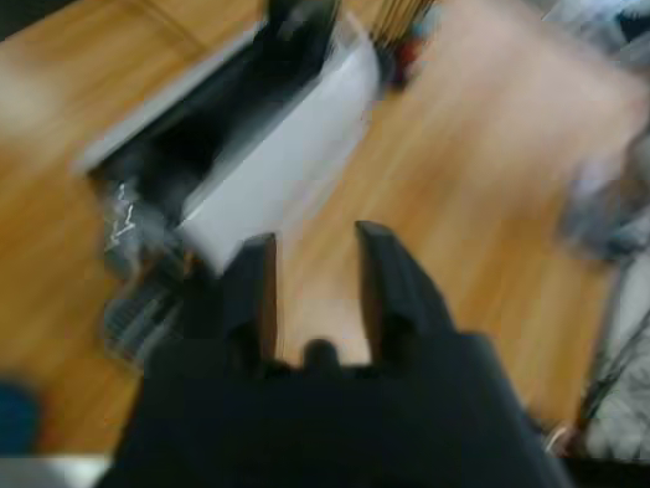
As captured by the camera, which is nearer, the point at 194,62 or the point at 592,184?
the point at 194,62

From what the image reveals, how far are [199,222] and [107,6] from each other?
491mm

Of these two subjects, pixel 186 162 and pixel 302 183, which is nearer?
pixel 186 162

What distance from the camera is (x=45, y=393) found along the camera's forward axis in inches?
11.81

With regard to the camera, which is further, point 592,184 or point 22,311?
point 592,184

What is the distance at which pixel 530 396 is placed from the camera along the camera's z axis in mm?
430

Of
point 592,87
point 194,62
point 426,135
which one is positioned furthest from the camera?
point 592,87

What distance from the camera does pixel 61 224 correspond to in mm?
360

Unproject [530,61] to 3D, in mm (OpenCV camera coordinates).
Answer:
(400, -355, 751)

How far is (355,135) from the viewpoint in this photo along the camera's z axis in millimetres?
307

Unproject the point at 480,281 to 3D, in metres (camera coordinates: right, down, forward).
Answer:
(0.201, 0.049, 0.483)

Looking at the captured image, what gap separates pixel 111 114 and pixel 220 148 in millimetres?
319

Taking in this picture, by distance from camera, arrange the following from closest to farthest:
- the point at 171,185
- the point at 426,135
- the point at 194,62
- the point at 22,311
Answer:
the point at 171,185
the point at 22,311
the point at 194,62
the point at 426,135

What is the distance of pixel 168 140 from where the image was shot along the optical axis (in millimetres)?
187

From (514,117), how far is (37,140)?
0.695m

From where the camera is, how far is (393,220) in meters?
0.485

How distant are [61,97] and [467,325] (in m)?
0.544

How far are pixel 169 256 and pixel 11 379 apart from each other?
9.33 inches

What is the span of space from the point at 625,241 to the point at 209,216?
0.629m

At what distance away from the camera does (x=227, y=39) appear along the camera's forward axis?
532 mm

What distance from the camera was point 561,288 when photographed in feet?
1.694

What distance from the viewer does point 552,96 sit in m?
0.722

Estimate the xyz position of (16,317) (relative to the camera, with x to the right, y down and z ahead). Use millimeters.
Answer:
(-278, 66, 316)
